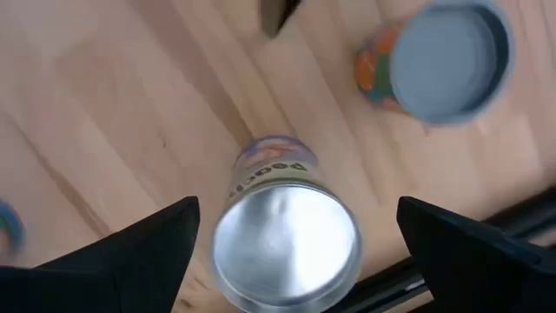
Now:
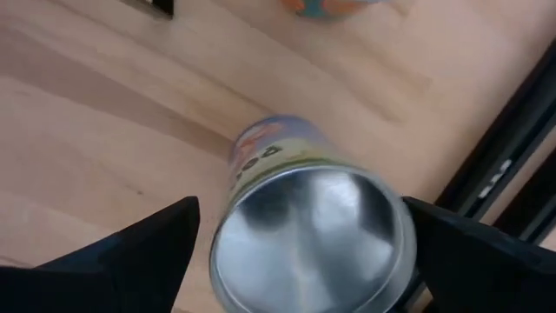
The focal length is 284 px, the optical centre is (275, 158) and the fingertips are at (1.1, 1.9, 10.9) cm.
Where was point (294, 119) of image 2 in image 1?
[309, 150]
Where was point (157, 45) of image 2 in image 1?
[252, 50]
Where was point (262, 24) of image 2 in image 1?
[331, 80]
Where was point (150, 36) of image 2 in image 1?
[251, 42]
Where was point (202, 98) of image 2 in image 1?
[254, 99]
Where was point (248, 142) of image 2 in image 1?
[275, 148]
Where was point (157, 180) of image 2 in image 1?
[184, 141]
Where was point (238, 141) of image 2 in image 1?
[261, 141]
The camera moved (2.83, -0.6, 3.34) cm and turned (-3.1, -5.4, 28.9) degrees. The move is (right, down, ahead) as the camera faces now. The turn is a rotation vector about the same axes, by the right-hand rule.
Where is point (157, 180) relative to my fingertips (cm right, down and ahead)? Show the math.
Match in image 1: (184, 141)
Lens distortion: small
Corrected for the turn = (184, 141) rotated by (3.1, 5.4, -28.9) degrees = (211, 165)
Disparity in x = 211 - 157 = 54 px
Pixels from centre = 211 - 275 = -64 px
Depth = (focal length * move right - pixels from centre * move ahead) / disparity = (284 * 2.83 - (-64) * 3.34) / 54 = (803.72 - (-213.76)) / 54 = 1017.48 / 54 = 18.8 cm
Right of the camera = (x - centre x) * depth / focal length = (157 - 275) * 18.8 / 284 = -7.8 cm
Down from the camera = (y - centre y) * depth / focal length = (180 - 158) * 18.8 / 284 = 1.5 cm
Offset = (right, down, depth) - fingertips = (-7.8, 1.5, 18.8) - (1.1, 1.9, 10.9) = (-8.9, -0.4, 7.9) cm
Is that point where the fingertips would close? no
